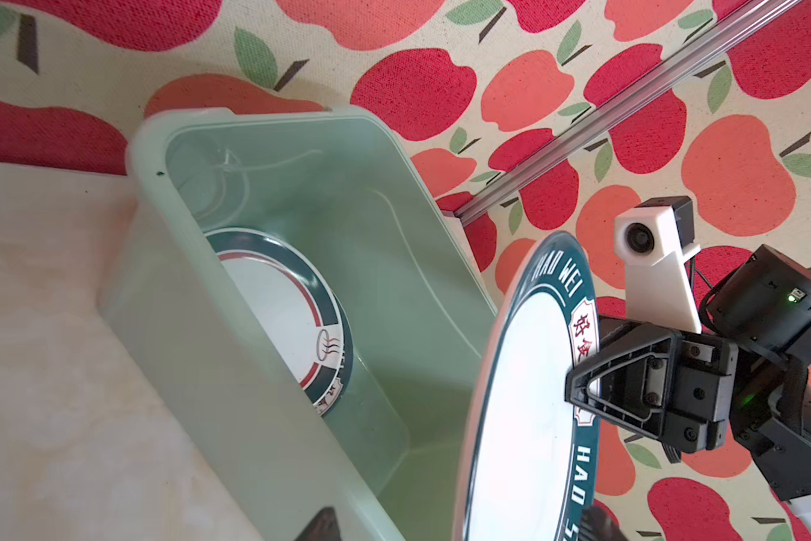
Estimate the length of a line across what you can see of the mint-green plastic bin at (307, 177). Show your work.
Physical size ~ 34.5 cm
Edge pixels: (263, 536), (326, 112)
Apparent size = sqrt((326 - 263)**2 + (536 - 112)**2) = 429 px
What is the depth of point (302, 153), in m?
0.358
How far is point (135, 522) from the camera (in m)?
0.299
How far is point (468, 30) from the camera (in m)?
0.447
